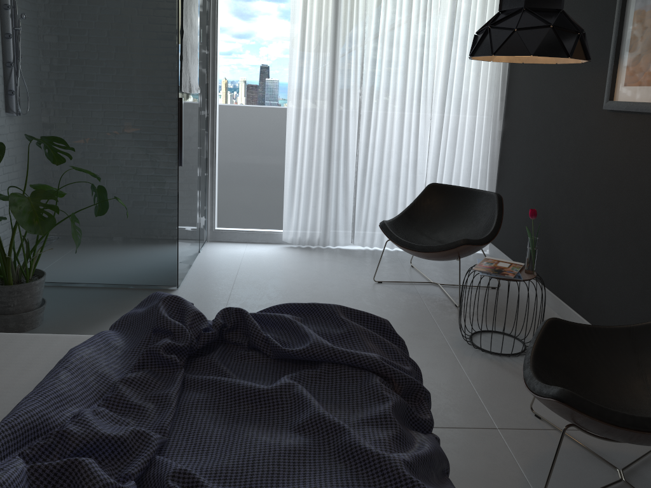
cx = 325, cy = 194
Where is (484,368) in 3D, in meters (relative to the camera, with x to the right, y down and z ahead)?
(0.82, 0.90, 2.88)

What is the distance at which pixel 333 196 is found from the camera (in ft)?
16.0

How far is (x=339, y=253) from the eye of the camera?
15.7ft

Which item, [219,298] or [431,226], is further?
[431,226]

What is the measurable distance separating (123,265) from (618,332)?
115 inches

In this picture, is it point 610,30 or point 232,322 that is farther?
point 610,30

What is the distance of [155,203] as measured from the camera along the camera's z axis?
366 centimetres

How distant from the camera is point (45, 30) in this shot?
343cm

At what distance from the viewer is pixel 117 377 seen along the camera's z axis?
1578 mm

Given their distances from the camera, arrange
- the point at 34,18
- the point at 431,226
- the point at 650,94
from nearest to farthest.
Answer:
the point at 650,94, the point at 34,18, the point at 431,226

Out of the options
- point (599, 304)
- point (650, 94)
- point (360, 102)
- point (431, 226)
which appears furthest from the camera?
point (360, 102)

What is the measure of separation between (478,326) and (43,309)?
98.3 inches

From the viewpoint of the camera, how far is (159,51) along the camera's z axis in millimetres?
3482

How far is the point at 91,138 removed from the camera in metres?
3.56

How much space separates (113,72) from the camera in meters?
3.49

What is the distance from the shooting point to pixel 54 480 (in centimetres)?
110

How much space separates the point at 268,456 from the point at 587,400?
1.06 m

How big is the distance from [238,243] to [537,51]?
123 inches

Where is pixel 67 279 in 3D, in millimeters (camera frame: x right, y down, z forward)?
(-1711, 571, 3727)

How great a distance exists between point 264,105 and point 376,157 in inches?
41.7

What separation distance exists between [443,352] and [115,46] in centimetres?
266

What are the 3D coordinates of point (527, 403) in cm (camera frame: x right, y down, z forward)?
(93, 96, 258)
